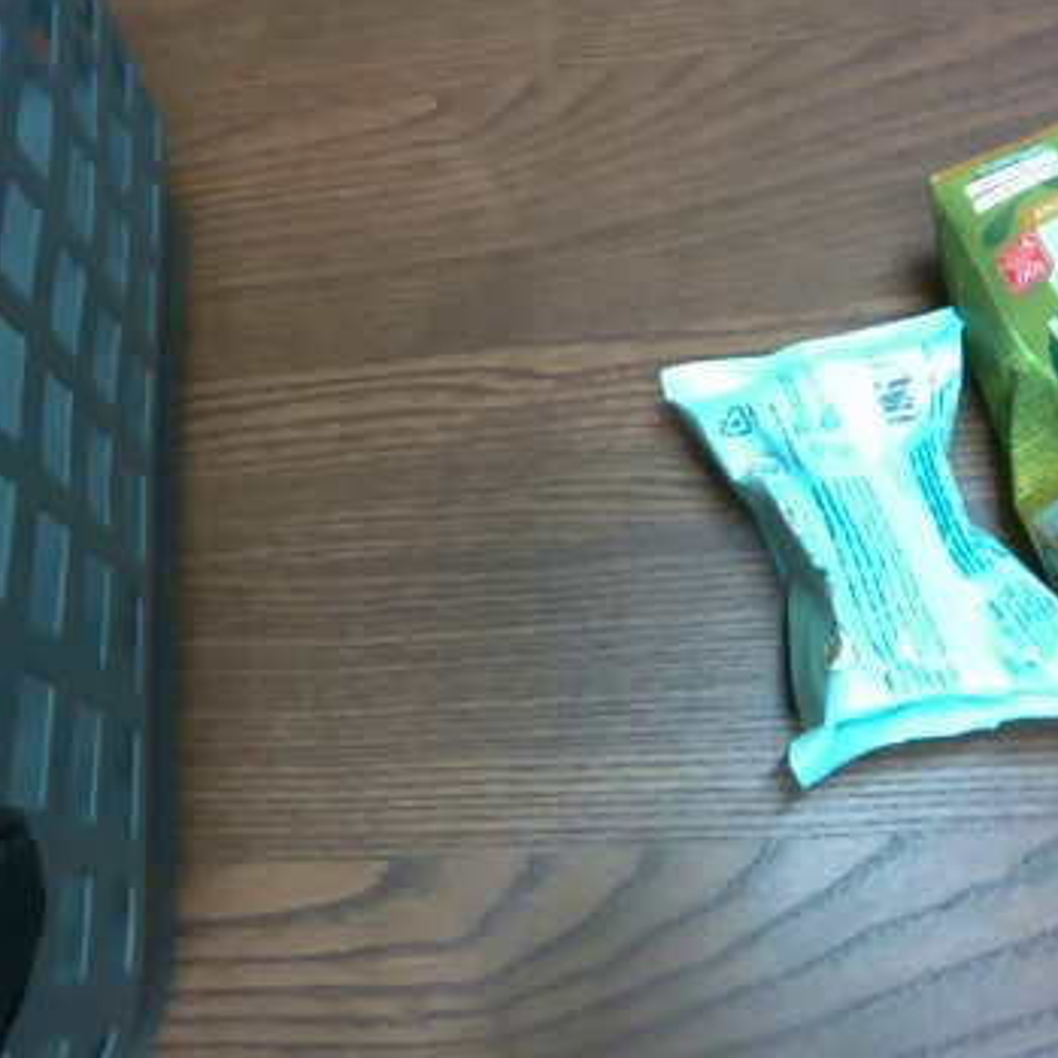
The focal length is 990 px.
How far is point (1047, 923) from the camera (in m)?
0.09
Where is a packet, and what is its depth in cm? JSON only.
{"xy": [941, 650], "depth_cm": 23.5}
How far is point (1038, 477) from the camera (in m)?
0.26
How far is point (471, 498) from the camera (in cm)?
31.0
